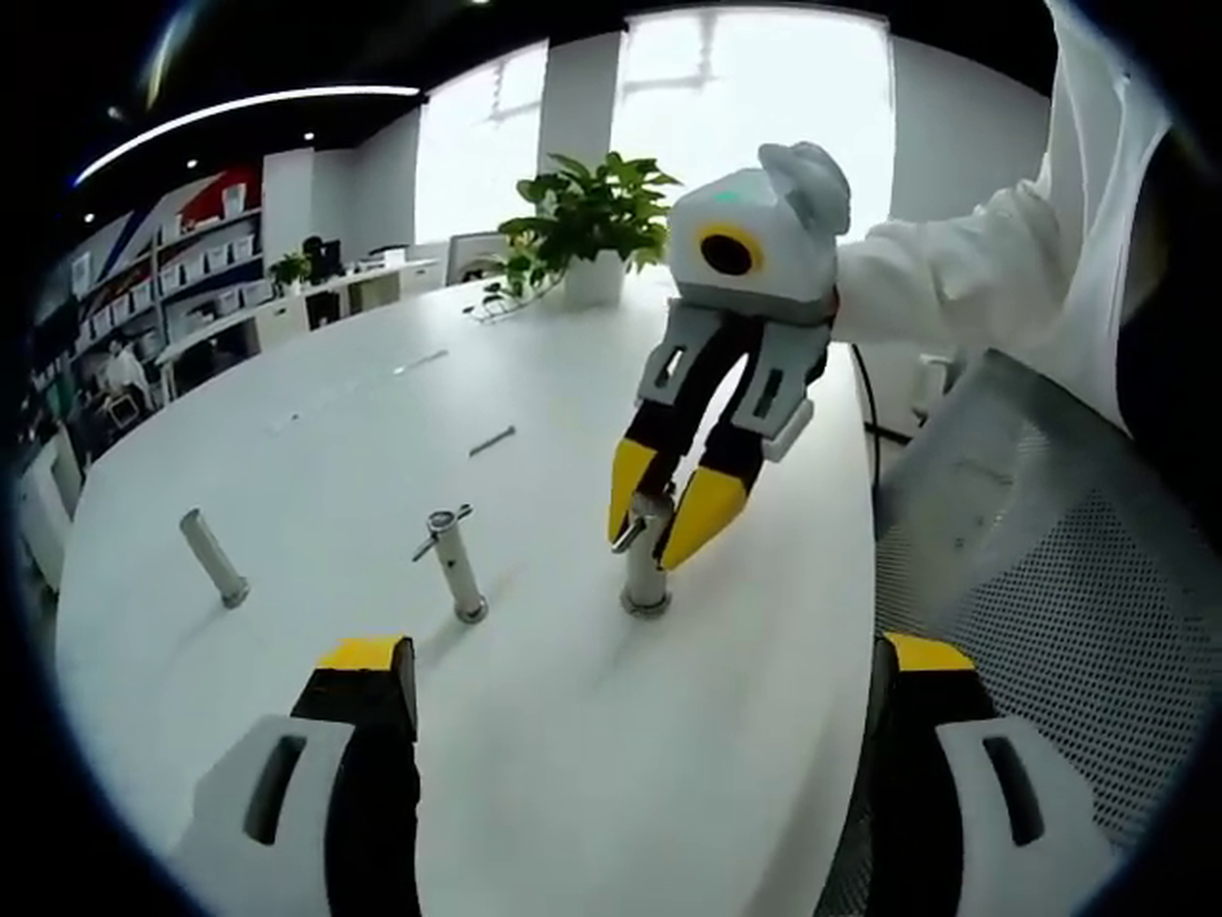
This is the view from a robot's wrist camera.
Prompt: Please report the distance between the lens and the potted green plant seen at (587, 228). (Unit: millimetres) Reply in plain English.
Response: Judging by eye, the potted green plant seen at (587, 228) is 720 millimetres from the camera.

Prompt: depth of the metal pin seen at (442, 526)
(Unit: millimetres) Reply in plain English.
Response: The range from the camera to the metal pin seen at (442, 526) is 157 millimetres.

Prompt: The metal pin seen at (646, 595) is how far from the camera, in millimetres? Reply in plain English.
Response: The distance between the camera and the metal pin seen at (646, 595) comes out to 194 millimetres.

